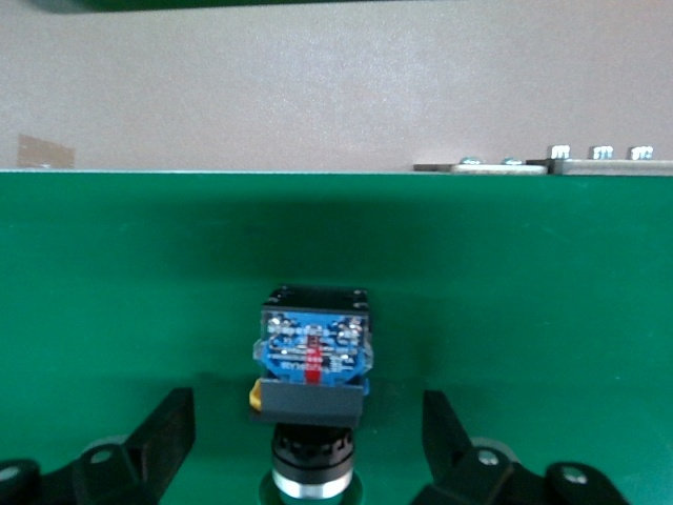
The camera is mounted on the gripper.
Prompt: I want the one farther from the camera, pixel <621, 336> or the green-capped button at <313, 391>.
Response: Pixel <621, 336> is further away.

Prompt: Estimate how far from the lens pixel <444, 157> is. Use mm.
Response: Around 202 millimetres.

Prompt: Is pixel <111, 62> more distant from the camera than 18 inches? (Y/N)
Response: N

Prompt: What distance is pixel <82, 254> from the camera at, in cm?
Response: About 14.6 centimetres.

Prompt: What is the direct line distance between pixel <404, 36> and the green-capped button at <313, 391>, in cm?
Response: It comes to 16.4 centimetres.

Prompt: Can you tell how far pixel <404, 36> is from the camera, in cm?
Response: Approximately 19.0 centimetres.

